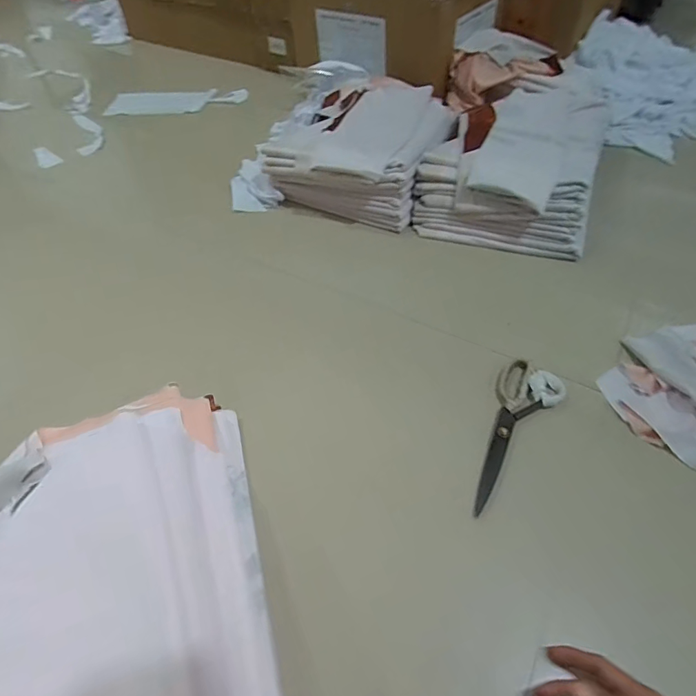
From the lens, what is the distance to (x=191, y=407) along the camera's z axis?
0.576m

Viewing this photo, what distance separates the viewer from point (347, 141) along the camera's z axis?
34.42 inches

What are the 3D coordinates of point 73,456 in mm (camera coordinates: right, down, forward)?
(-277, 109, 465)

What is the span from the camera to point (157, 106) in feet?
4.003

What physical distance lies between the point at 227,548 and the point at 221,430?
160 millimetres

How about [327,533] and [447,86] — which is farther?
[447,86]

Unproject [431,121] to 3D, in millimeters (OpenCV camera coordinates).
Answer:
(162, -438, 893)

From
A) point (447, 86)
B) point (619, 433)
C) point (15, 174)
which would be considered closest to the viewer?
point (619, 433)

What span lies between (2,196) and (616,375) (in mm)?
1631

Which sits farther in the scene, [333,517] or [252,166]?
[252,166]

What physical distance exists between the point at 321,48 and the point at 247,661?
129.1 cm

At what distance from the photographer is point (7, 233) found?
1371 mm

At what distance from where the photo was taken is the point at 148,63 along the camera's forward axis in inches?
64.94

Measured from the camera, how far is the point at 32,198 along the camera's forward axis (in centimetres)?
140.6

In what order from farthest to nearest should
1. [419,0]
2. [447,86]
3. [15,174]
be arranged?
[15,174]
[447,86]
[419,0]

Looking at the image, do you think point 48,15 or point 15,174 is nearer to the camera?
point 15,174

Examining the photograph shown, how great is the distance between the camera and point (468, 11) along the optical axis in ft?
3.299

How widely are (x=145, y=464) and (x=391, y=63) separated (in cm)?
103.1

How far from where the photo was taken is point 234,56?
4.593ft

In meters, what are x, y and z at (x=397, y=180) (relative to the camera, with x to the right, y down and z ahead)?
(0.088, -0.294, 0.809)

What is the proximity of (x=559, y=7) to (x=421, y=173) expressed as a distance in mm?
609

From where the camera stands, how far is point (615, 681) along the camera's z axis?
0.407 meters

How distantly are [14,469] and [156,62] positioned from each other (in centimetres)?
166.0
